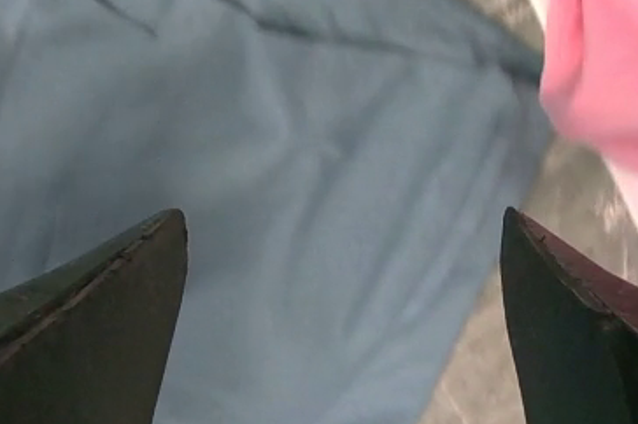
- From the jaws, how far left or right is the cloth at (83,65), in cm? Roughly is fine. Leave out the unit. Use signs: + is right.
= -13
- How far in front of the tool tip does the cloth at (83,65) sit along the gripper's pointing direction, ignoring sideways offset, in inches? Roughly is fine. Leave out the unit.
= 6
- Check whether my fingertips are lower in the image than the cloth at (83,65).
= yes
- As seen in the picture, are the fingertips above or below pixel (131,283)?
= above
